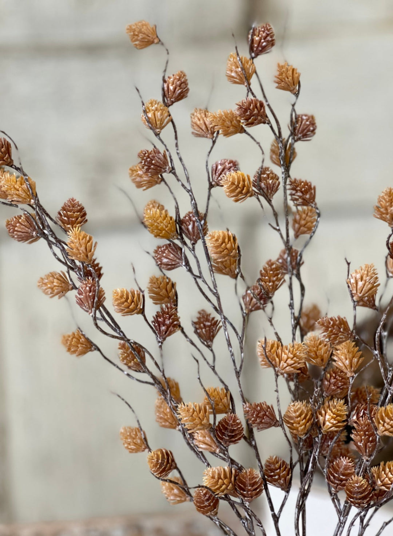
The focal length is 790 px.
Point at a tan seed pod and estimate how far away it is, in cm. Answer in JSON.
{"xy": [364, 286], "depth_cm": 45.8}
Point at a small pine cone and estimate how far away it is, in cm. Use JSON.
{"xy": [223, 252], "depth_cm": 44.7}
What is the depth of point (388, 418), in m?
0.434
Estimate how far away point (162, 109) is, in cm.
47.5
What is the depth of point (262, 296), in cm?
51.6
